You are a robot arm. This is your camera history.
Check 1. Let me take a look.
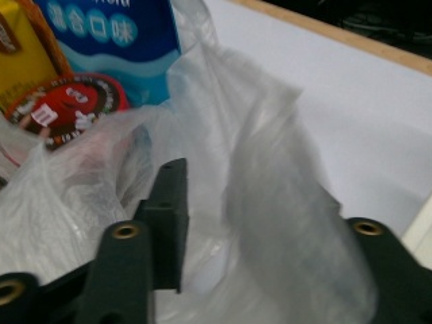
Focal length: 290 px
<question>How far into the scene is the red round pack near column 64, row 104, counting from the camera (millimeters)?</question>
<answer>Approximately 146 millimetres.</answer>
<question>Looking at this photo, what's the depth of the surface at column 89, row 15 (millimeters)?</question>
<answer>Depth: 148 millimetres.</answer>
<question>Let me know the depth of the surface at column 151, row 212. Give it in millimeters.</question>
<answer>About 75 millimetres.</answer>
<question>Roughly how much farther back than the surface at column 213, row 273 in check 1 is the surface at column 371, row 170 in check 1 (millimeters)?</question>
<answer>Roughly 49 millimetres farther from the camera.</answer>
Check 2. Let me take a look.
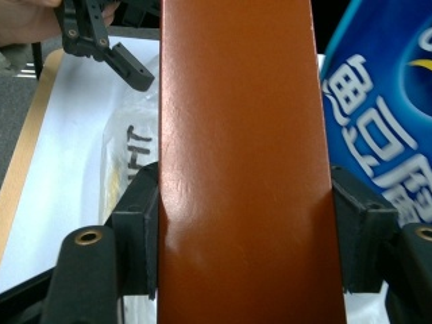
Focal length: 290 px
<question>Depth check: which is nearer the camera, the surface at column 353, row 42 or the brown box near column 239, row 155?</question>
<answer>It looks like the brown box near column 239, row 155 is nearer.</answer>
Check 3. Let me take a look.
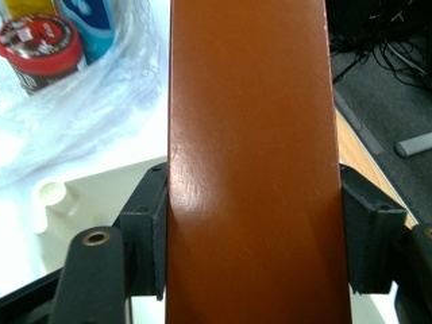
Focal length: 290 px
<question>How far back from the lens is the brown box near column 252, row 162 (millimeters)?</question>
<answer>83 millimetres or so.</answer>
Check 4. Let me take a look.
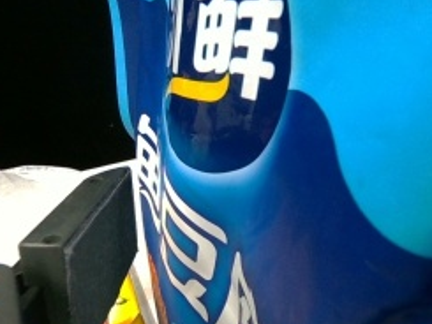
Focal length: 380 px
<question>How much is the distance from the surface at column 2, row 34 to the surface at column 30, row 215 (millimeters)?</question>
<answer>Somewhere around 888 millimetres.</answer>
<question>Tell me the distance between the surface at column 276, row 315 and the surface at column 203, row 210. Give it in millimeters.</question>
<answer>My estimate is 33 millimetres.</answer>
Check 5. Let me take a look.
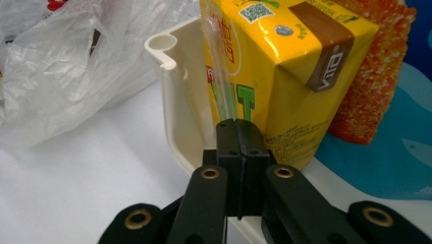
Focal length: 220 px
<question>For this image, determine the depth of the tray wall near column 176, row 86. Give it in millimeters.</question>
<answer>Maybe 119 millimetres.</answer>
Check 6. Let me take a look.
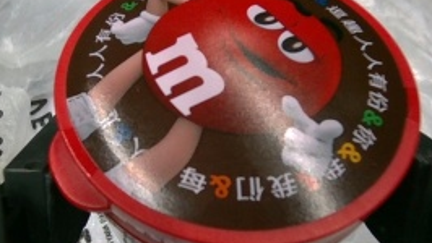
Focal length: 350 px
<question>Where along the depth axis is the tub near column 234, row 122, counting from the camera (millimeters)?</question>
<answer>About 64 millimetres from the camera.</answer>
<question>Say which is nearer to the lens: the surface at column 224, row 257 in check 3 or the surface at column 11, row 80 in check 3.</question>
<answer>I'd say the surface at column 224, row 257 in check 3.</answer>
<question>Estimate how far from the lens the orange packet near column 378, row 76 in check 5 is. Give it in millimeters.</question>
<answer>Maybe 100 millimetres.</answer>
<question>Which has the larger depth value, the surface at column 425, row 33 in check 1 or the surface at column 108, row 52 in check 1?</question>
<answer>Probably the surface at column 425, row 33 in check 1.</answer>
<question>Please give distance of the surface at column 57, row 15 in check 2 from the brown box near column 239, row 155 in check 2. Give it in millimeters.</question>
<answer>About 244 millimetres.</answer>
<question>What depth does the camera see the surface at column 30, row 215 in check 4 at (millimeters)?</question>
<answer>It's about 247 millimetres away.</answer>
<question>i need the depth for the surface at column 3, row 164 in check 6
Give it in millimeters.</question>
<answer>About 173 millimetres.</answer>
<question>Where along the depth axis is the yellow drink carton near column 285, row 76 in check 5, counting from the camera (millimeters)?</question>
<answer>It's roughly 71 millimetres from the lens.</answer>
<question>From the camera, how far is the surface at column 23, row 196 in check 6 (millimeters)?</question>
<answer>The camera is 65 millimetres from the surface at column 23, row 196 in check 6.</answer>
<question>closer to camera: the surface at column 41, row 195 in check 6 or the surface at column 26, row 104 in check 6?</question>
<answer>The surface at column 41, row 195 in check 6 is in front.</answer>
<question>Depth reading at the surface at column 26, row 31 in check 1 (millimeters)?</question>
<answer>Somewhere near 161 millimetres.</answer>
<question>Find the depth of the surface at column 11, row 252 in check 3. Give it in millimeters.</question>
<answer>That's 247 millimetres.</answer>
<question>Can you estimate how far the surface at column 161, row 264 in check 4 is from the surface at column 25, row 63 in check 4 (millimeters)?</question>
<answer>I'd say 1042 millimetres.</answer>
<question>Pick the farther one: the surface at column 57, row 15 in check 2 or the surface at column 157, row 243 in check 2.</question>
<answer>Looks like the surface at column 57, row 15 in check 2.</answer>
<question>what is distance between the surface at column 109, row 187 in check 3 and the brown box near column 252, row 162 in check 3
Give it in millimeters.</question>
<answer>Somewhere around 173 millimetres.</answer>
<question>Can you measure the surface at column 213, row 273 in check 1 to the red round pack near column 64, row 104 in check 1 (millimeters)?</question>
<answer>It comes to 120 millimetres.</answer>
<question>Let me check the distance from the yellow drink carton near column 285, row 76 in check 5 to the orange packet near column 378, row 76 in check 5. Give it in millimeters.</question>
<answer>The distance is about 60 millimetres.</answer>
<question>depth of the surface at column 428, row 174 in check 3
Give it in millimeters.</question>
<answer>I'd estimate 1240 millimetres.</answer>
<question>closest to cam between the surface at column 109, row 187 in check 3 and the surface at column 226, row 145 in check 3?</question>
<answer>That's the surface at column 226, row 145 in check 3.</answer>
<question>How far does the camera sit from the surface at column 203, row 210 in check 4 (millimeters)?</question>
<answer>It's roughly 102 millimetres from the lens.</answer>
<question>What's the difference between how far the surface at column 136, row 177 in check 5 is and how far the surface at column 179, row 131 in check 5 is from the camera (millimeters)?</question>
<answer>By about 24 millimetres.</answer>
